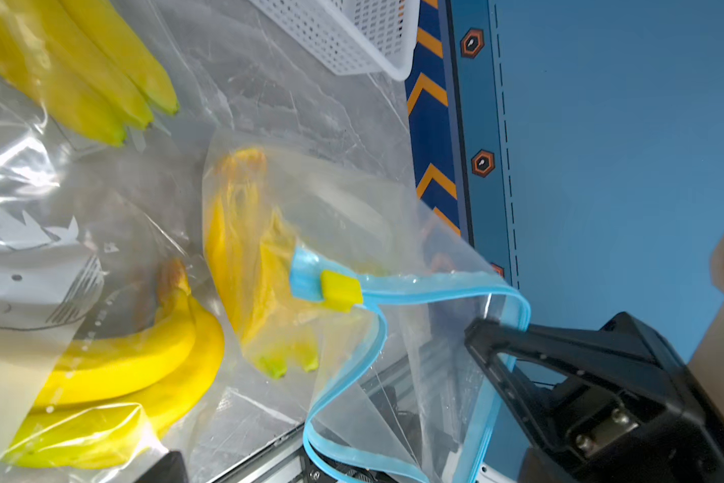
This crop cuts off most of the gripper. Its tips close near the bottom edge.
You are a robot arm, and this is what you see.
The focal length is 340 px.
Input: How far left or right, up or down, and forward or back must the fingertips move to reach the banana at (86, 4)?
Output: Left by 203 mm / up by 142 mm / forward by 255 mm.
